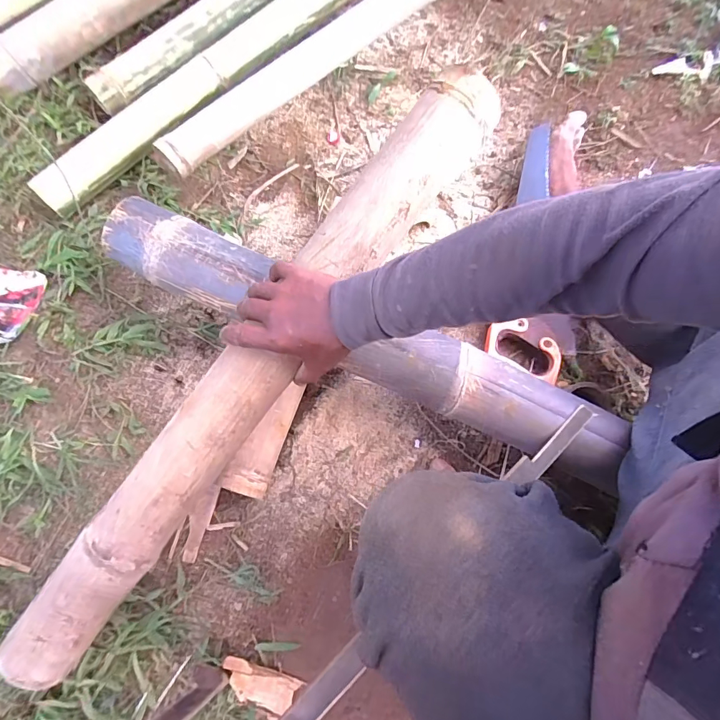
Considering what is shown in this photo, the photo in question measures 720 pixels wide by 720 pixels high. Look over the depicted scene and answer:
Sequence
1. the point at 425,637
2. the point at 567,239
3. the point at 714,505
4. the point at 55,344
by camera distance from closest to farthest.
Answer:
the point at 425,637 → the point at 714,505 → the point at 567,239 → the point at 55,344

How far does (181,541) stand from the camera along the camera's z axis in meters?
0.59

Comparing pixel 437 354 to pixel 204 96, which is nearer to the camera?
pixel 437 354

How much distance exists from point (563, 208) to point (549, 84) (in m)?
0.82

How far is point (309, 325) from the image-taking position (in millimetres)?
421

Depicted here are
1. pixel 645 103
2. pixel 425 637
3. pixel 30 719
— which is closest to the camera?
pixel 425 637

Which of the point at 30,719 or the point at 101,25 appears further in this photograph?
the point at 101,25

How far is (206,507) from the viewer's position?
601 mm

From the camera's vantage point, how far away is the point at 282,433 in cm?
58.6

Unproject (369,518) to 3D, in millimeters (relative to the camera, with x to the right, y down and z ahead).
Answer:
(6, 102, 277)

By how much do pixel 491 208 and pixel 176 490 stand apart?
0.70 metres

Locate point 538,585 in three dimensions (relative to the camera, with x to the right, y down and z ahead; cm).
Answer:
(9.0, 11.4, 21.6)

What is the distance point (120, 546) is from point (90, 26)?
91.0cm

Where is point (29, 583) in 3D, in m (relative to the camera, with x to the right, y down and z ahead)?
(-0.451, 0.304, 0.583)

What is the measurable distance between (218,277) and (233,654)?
487mm

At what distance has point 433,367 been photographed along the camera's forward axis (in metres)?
0.54

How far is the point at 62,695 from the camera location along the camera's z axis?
1.759 feet

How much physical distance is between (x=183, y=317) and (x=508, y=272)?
1.783 ft

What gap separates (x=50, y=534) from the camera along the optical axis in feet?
1.95

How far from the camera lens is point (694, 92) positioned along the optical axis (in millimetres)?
906

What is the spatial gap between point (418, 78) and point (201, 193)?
51.4 centimetres

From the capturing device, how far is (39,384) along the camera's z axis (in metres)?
0.65

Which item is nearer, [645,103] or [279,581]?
[279,581]
